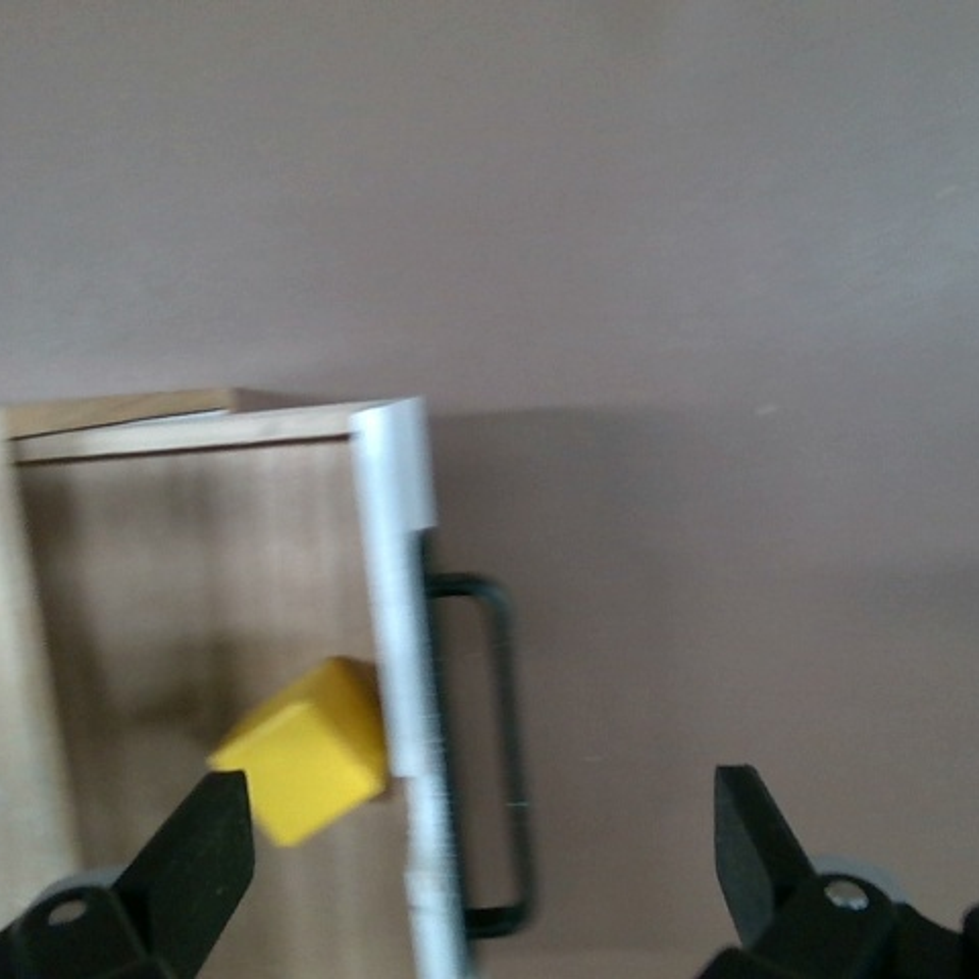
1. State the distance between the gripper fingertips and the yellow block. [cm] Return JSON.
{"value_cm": 17.0}
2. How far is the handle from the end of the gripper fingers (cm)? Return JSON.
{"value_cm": 24.0}
